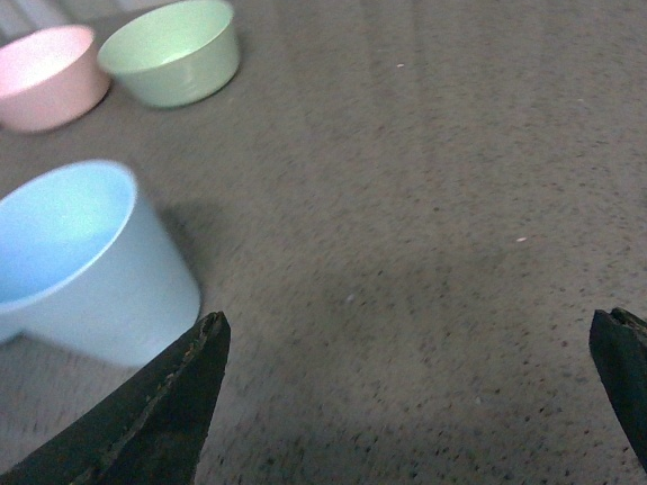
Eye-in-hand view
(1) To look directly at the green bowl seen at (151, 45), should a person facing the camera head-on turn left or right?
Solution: Right.
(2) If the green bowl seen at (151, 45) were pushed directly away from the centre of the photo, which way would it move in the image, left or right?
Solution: Left.
